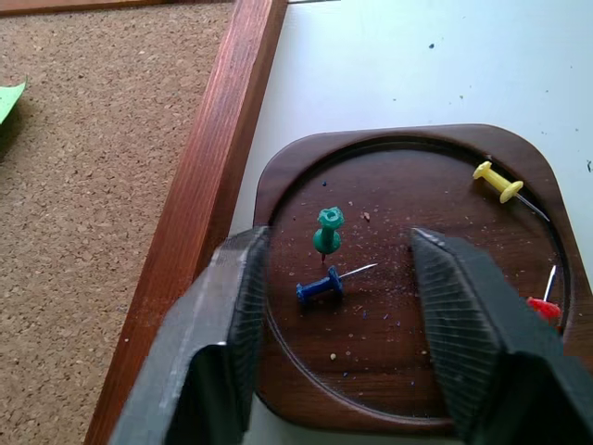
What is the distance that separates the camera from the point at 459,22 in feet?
0.524

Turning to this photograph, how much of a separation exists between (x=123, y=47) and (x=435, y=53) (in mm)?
144

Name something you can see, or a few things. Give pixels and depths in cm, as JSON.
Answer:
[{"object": "green pushpin", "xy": [326, 229], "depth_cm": 9.7}]

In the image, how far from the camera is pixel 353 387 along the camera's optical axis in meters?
0.089

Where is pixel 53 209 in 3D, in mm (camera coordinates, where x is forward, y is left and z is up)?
(131, 87, 4)

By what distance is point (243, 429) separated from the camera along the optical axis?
0.073 meters

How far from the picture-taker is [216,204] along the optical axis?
0.383 feet

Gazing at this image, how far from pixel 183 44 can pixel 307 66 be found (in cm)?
5.8

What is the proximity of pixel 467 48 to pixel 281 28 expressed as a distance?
0.276ft

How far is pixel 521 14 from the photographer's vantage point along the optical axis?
15.7 centimetres

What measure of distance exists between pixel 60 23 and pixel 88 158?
0.105 m

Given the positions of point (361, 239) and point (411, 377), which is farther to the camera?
point (361, 239)

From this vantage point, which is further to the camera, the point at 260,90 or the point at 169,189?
the point at 260,90

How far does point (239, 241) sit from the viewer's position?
0.098 metres

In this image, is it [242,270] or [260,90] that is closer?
[242,270]

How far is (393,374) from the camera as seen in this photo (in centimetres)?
8.9

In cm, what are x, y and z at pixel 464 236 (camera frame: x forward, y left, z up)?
(10.5, -5.0, -0.4)

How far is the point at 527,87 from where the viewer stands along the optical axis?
13.8 cm
